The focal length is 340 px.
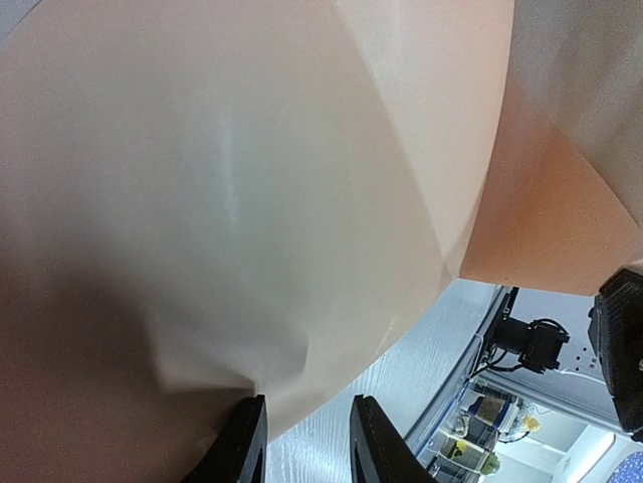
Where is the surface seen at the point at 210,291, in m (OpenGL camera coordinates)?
(-0.022, -0.012, -0.070)

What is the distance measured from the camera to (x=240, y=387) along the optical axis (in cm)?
8.6

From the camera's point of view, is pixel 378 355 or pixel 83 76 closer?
pixel 83 76

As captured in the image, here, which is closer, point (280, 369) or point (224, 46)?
point (224, 46)

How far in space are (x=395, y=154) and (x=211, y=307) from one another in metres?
0.075

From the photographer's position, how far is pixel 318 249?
0.095m

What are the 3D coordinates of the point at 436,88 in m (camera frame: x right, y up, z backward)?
(0.047, 0.057, -0.117)

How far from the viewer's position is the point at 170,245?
6.0 centimetres

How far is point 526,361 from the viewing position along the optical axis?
49.4 centimetres

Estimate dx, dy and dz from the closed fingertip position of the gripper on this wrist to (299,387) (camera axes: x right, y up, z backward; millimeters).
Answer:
(-5, -1, -18)

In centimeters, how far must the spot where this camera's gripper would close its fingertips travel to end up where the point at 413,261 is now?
8.4

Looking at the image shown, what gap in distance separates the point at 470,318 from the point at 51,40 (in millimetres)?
433

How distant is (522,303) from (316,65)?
2.683ft

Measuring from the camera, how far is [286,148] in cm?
7.4

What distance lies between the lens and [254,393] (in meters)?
0.093

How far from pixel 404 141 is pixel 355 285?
52 mm

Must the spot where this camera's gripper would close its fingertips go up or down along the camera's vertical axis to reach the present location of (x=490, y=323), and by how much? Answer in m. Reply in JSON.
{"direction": "down", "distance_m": 0.097}

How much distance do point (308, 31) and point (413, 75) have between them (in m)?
0.051

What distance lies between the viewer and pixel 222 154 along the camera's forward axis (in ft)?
0.206

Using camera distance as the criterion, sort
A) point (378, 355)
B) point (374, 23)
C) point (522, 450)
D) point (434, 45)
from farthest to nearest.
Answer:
point (522, 450) > point (378, 355) > point (434, 45) > point (374, 23)

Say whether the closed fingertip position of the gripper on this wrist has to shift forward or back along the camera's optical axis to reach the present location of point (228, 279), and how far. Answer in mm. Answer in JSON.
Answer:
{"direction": "back", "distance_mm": 21}

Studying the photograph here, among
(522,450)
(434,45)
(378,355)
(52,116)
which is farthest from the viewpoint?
(522,450)

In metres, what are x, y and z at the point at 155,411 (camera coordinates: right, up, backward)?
(-0.036, -0.040, -0.065)

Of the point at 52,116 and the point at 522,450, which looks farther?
the point at 522,450

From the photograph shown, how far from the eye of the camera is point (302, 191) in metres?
0.082

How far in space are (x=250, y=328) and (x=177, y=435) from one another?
0.035 meters

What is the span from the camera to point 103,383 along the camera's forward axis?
0.055m
